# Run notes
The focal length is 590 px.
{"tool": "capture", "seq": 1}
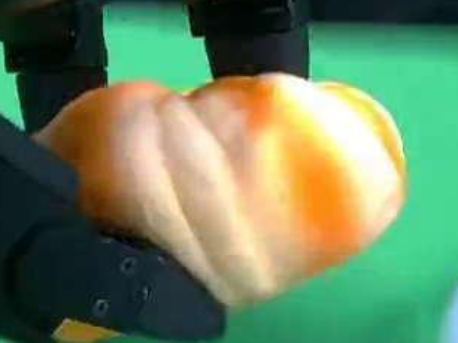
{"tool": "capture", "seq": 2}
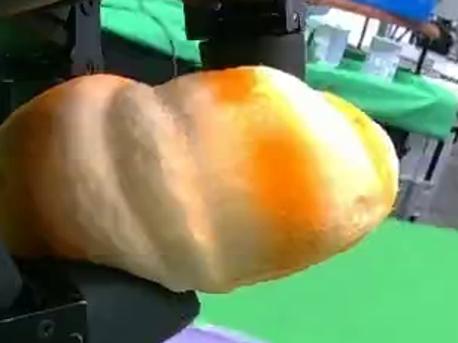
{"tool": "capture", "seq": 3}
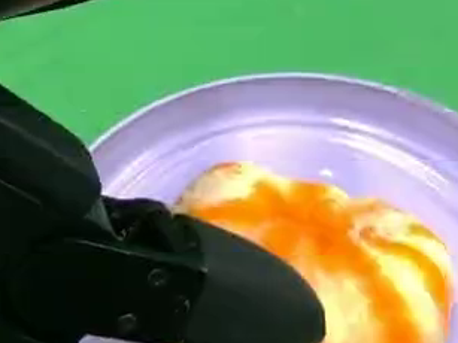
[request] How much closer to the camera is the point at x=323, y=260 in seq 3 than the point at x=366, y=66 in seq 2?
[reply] 27.8 inches.
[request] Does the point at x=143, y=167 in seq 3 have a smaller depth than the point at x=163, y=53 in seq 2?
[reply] Yes.
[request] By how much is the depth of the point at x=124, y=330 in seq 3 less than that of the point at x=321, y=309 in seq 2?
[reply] 11.3 inches.
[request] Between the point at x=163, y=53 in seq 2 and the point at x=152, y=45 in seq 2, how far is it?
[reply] 0.7 inches.
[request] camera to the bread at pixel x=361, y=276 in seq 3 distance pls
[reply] 7.0 inches.
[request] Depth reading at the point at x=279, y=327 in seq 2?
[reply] 14.1 inches.
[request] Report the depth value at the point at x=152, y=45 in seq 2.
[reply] 31.4 inches.
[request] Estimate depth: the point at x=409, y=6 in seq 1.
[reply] 30.1 inches.
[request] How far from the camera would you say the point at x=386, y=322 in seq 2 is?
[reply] 15.6 inches.
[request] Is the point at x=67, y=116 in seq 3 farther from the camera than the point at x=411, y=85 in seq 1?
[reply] No.
